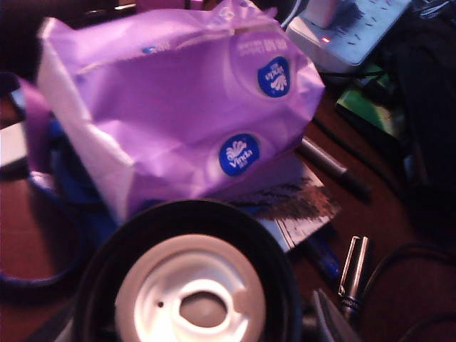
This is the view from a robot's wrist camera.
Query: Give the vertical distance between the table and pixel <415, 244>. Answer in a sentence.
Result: It's 0.0 inches up.
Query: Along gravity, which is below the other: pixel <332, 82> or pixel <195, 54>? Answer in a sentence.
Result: Pixel <332, 82> is lower.
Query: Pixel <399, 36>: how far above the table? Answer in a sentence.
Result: Its height is 0.7 inches.
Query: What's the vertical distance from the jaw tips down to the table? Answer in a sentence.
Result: The drop is 4.0 inches.
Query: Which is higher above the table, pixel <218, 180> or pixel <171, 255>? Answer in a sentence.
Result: Pixel <171, 255> is higher.
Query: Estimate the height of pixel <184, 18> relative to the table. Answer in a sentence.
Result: It's 3.6 inches up.
